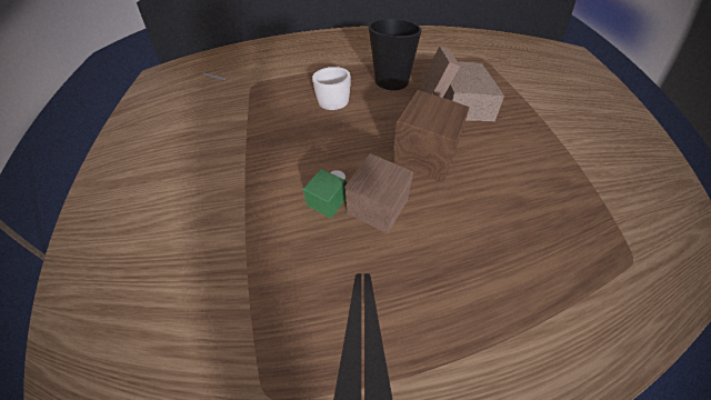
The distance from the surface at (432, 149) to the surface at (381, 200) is 79 millimetres.
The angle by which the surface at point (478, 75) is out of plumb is 90°.
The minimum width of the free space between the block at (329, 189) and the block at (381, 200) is 10 millimetres.
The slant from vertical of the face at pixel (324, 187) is 90°.
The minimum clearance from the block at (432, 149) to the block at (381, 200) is 34 millimetres.
